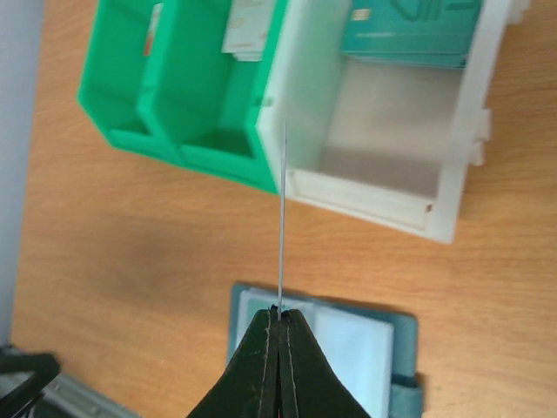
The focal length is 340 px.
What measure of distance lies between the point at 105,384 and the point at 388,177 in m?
0.405

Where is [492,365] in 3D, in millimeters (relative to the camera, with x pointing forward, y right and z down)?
(203, 130, 95)

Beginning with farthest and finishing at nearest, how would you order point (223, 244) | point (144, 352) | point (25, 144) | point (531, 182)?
point (25, 144), point (144, 352), point (223, 244), point (531, 182)

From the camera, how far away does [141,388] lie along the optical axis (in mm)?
374

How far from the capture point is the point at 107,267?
1.399 feet

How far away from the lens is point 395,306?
0.236 metres

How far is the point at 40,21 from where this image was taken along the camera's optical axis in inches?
23.88

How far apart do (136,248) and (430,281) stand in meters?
0.317

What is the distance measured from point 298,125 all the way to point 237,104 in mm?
114

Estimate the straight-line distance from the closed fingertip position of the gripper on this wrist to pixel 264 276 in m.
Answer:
0.205

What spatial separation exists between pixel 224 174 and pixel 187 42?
11.6 cm

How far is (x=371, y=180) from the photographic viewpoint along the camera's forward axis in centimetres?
25.3

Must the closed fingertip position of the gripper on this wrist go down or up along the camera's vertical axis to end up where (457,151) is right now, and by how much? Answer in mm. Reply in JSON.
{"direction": "up", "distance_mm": 59}

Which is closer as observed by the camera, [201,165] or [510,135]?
[510,135]

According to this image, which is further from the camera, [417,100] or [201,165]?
[201,165]

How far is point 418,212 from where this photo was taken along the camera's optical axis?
19.5cm

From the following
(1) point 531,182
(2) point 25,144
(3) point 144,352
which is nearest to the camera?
(1) point 531,182

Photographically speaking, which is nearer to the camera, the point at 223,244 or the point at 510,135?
the point at 510,135

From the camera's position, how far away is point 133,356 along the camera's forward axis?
385 millimetres

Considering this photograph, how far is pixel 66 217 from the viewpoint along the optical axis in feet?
1.617

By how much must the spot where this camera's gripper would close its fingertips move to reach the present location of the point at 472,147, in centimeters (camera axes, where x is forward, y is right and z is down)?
(6.1, 8.9, -6.1)

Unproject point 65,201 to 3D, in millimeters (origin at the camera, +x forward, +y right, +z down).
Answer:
(498, -309, -7)

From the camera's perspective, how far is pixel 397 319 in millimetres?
230

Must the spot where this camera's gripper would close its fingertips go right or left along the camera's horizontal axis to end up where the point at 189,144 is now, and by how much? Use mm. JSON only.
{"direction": "left", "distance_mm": 80}

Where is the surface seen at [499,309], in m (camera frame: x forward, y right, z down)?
(0.204, 0.134, 0.062)

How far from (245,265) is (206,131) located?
132 millimetres

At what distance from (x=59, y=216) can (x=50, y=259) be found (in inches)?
2.69
